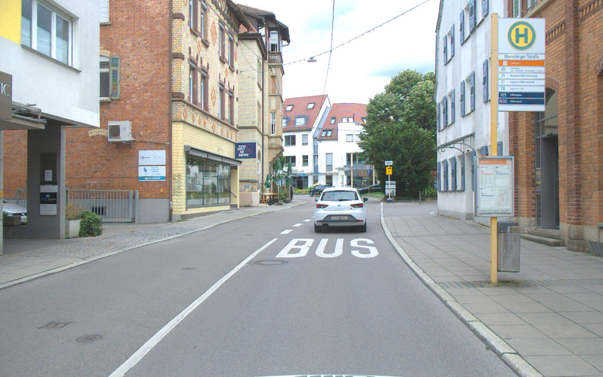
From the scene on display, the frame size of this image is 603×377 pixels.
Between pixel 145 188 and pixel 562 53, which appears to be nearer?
pixel 562 53

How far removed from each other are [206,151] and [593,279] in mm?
19489

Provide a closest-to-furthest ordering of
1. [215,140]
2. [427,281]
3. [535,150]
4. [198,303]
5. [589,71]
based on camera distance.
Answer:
[198,303]
[427,281]
[589,71]
[535,150]
[215,140]

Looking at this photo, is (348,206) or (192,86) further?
(192,86)

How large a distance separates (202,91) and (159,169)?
4999 mm

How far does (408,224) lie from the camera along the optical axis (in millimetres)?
18473

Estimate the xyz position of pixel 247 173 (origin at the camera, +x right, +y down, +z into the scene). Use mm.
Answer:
(-3996, -1017, 37959)

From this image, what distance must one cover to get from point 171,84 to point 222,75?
6.81 m

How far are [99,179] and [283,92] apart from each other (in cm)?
2634

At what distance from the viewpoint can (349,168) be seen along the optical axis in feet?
241

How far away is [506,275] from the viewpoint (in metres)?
8.41

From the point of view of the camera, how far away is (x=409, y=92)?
54.6 meters

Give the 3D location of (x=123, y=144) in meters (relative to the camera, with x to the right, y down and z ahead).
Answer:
(-7.68, -1.78, 22.29)

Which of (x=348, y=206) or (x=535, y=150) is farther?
(x=348, y=206)

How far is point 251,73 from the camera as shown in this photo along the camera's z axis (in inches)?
1499

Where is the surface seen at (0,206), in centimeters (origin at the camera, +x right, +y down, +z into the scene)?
(-638, 36, 1100)

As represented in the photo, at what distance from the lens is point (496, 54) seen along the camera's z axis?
777cm

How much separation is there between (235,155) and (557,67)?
2125 centimetres

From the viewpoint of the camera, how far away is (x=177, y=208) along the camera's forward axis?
22.0 metres

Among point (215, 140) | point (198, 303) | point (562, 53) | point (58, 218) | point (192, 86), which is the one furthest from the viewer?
point (215, 140)

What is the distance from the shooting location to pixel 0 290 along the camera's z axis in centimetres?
790

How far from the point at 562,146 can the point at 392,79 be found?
49336 mm

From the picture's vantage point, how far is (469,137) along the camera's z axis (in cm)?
1827
